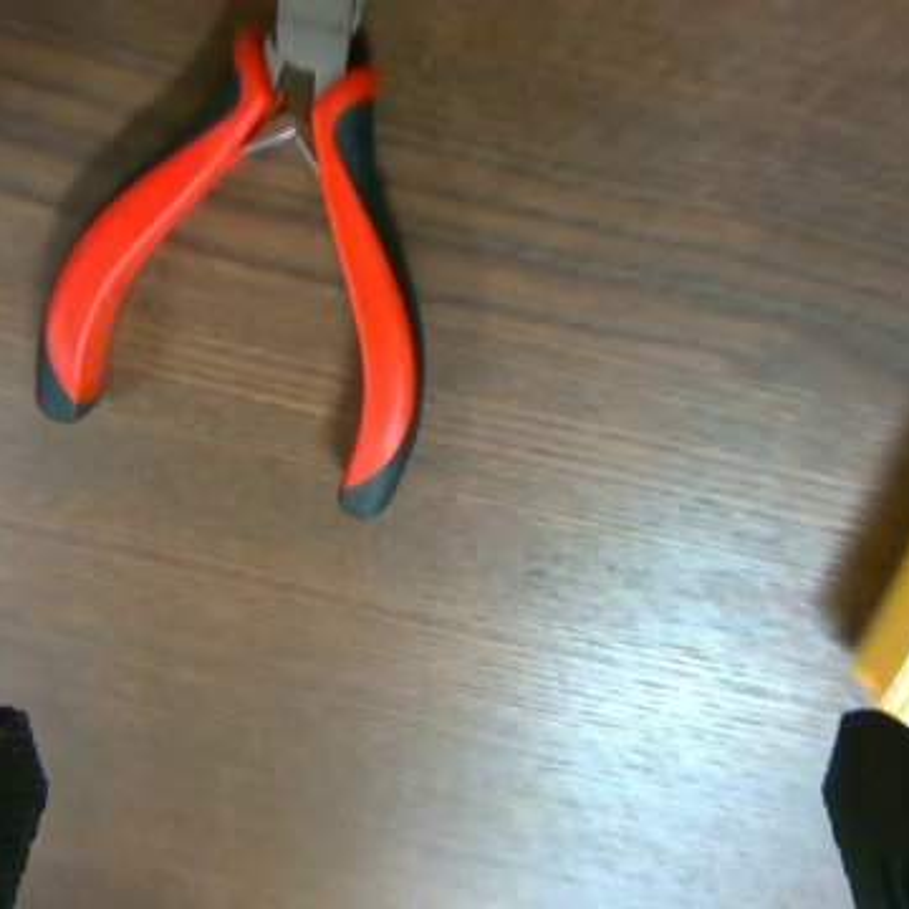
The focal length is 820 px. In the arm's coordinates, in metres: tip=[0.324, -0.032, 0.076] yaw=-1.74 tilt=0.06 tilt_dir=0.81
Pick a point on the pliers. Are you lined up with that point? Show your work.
Pliers: at (289, 61)
Where the gripper would land: (451, 460)
Gap right in the picture ≈ -0.027 m
Gap up in the picture ≈ 0.076 m
Picture right, in the arm's axes = (cos(yaw), sin(yaw)) = (cos(-1.74), sin(-1.74)) = (-0.168, -0.986)
Picture up, in the arm's axes = (-sin(yaw), cos(yaw)) = (0.986, -0.168)
Move = gap right × picture right + gap up × picture up = -0.027 × (-0.168, -0.986) + 0.076 × (0.986, -0.168) = (0.079, 0.014) m
Goal = tip + move = (0.324, -0.032) + (0.079, 0.014) = (0.403, -0.018) m
Length of the move = √(0.079² + 0.014²) = 0.080 m
Lined up (within 0.02 m)? 0.080 ≥ 0.02, so no
